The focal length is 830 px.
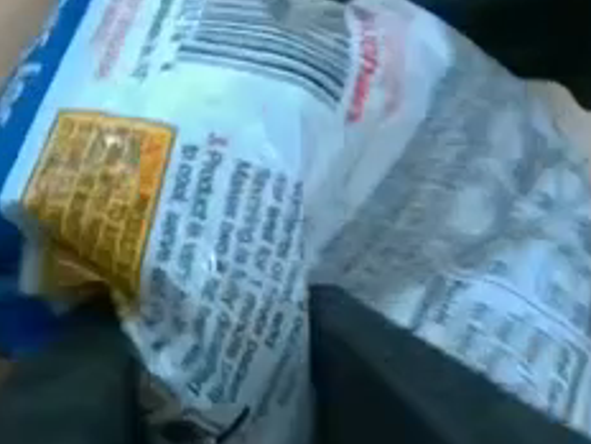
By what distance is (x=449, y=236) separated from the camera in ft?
0.37

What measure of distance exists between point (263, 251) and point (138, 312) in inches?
0.61

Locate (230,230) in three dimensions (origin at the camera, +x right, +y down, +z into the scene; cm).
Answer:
(-0.7, 0.1, 9.1)

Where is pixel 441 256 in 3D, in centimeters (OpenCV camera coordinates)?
(1.8, 0.4, 11.2)

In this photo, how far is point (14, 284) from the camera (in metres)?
0.09

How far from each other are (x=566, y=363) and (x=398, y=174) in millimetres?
32

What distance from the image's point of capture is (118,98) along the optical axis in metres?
0.10

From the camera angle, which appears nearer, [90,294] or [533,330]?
[90,294]

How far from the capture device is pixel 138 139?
9.2 cm

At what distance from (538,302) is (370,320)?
0.03 meters

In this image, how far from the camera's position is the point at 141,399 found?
0.290 ft

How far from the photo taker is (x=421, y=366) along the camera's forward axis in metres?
0.08

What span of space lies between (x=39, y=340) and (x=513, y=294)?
6.1cm

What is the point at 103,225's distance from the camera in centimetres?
8.7

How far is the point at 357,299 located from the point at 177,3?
0.144 feet

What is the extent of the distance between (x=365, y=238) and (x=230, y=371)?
2.8cm

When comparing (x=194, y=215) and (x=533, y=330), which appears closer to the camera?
(x=194, y=215)

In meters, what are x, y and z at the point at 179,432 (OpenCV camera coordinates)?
(-0.013, 0.023, 0.090)

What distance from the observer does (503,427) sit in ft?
0.24

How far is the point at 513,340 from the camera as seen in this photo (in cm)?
11.1

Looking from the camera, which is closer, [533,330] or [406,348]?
[406,348]
